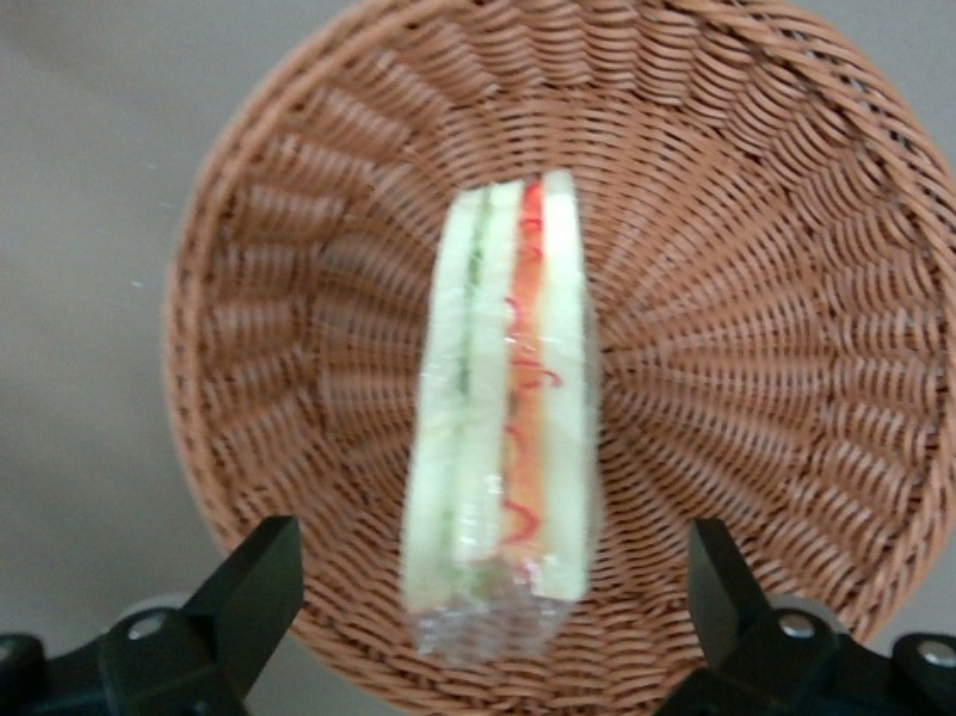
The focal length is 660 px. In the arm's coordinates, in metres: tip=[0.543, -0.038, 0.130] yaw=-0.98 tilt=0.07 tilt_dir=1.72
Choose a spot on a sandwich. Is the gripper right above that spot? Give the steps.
Sandwich: at (506, 410)
Where the gripper would land: (504, 512)
Gap right in the image: about -0.002 m
Gap up in the image: about 0.022 m
Image right, in the arm's axes = (cos(yaw), sin(yaw)) = (cos(-0.98), sin(-0.98)) = (0.557, -0.830)
Image up, in the arm's axes = (-sin(yaw), cos(yaw)) = (0.830, 0.557)
Move = gap right * image right + gap up * image up = -0.002 * (0.557, -0.830) + 0.022 * (0.830, 0.557) = (0.017, 0.014) m
Target = tip + move = (0.543, -0.038) + (0.017, 0.014) = (0.560, -0.024) m
Length of the move = sqrt(0.017^2 + 0.014^2) = 0.022 m
Lined up (within 0.02 m)? 0.022 >= 0.02, so no
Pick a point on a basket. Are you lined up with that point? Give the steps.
Basket: at (798, 327)
Where the gripper would land: (504, 512)
Gap right in the image: about 0.106 m
Gap up in the image: about 0.032 m
Image right, in the arm's axes = (cos(yaw), sin(yaw)) = (cos(-0.98), sin(-0.98)) = (0.557, -0.830)
Image up, in the arm's axes = (-sin(yaw), cos(yaw)) = (0.830, 0.557)
Move = gap right * image right + gap up * image up = 0.106 * (0.557, -0.830) + 0.032 * (0.830, 0.557) = (0.086, -0.070) m
Target = tip + move = (0.543, -0.038) + (0.086, -0.070) = (0.629, -0.108) m
Length of the move = sqrt(0.086^2 + (-0.070)^2) = 0.111 m
Lined up (within 0.02 m)? 0.111 >= 0.02, so no
